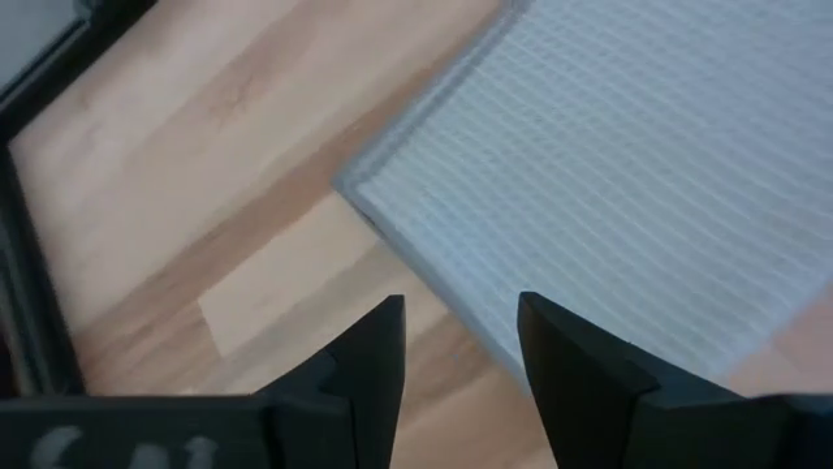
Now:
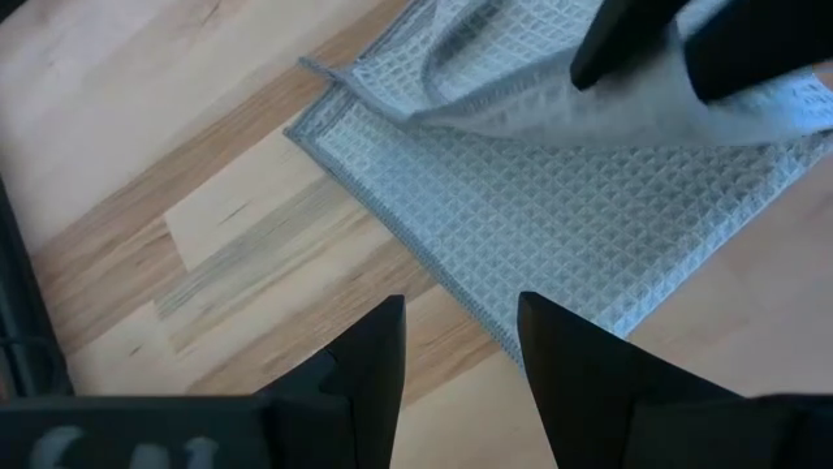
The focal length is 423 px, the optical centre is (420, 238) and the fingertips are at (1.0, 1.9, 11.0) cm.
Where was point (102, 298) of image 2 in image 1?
[142, 383]
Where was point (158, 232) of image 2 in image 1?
[193, 317]
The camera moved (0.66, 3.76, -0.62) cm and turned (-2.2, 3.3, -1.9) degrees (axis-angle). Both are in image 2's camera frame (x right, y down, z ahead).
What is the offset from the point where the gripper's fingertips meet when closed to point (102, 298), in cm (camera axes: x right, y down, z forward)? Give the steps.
Same point in image 1: (142, 383)
Lens distortion: small
Without the rotation = (142, 383) rotated by (2.2, -3.3, 1.9) degrees = (105, 361)
Disparity in y = 361 - 298 = 63 px
Pixels from centre = 361 - 238 = 123 px
Depth = (focal length * move down - pixels from centre * move ahead) / disparity = (423 * 3.76 - 123 * (-0.62)) / 63 = (1590.48 - (-76.26)) / 63 = 1666.74 / 63 = 26.5 cm
Right of the camera ~ -20.2 cm
Down from the camera ~ 3.8 cm
From the fingertips = (right, down, depth) - fingertips = (-20.2, 3.8, 26.5) - (1.0, 1.9, 11.0) = (-21.2, 1.9, 15.5) cm
Would the fingertips close on that exact spot? no
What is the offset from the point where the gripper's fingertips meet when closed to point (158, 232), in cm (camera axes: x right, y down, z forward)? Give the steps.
Same point in image 1: (193, 317)
Lens distortion: small
Without the rotation = (193, 317) rotated by (2.2, -3.3, 1.9) degrees = (160, 295)
Disparity in y = 295 - 232 = 63 px
Pixels from centre = 295 - 238 = 57 px
Depth = (focal length * move down - pixels from centre * move ahead) / disparity = (423 * 3.76 - 57 * (-0.62)) / 63 = (1590.48 - (-35.34)) / 63 = 1625.82 / 63 = 25.8 cm
Right of the camera ~ -16.2 cm
Down from the camera ~ -0.4 cm
From the fingertips = (right, down, depth) - fingertips = (-16.2, -0.4, 25.8) - (1.0, 1.9, 11.0) = (-17.2, -2.3, 14.8) cm
Would the fingertips close on that exact spot? no
